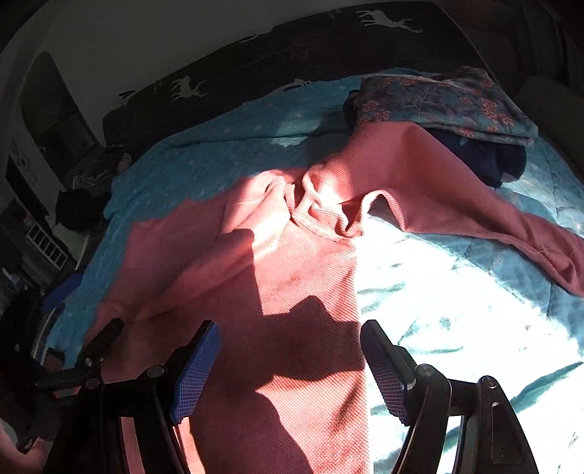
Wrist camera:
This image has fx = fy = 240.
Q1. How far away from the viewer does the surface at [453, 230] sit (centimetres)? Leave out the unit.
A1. 18.1

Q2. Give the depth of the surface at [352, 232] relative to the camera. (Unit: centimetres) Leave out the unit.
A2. 20.2

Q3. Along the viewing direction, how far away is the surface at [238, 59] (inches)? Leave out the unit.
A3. 32.8

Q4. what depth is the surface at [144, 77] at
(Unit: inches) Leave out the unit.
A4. 36.5

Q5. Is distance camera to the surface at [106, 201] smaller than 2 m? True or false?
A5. true

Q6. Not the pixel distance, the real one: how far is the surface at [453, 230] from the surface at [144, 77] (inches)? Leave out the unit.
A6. 60.0

